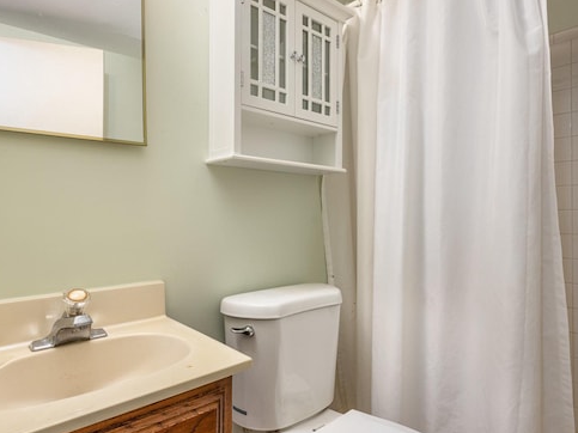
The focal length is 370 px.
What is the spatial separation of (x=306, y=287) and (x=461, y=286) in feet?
1.78

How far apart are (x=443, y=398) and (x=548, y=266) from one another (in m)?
0.57

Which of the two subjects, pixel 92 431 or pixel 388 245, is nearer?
pixel 92 431

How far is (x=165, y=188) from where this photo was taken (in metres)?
1.17

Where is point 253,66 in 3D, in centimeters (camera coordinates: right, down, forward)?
(-12, -51, 125)

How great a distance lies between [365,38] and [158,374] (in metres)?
1.43

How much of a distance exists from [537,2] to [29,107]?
4.87 ft

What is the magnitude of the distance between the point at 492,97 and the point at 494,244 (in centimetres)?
48

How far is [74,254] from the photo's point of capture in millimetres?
1002

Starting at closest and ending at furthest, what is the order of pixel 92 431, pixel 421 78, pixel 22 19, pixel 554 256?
pixel 92 431, pixel 22 19, pixel 554 256, pixel 421 78

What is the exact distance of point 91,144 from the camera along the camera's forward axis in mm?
1026

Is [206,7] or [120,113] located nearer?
[120,113]

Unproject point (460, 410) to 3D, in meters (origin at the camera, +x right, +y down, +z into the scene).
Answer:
(0.59, 0.67, 1.31)

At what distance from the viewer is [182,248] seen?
1.21 m

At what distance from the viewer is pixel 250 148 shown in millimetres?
1394

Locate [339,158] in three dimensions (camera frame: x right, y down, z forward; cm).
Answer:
(20, -24, 152)

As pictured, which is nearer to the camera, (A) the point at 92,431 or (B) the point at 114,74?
(A) the point at 92,431

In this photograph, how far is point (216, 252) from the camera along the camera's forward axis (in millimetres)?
1293

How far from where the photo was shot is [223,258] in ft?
4.31

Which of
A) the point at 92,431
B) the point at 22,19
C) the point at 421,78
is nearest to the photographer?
the point at 92,431

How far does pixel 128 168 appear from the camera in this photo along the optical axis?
109cm

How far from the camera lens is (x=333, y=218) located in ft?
5.51

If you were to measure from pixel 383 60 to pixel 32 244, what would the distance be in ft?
4.43
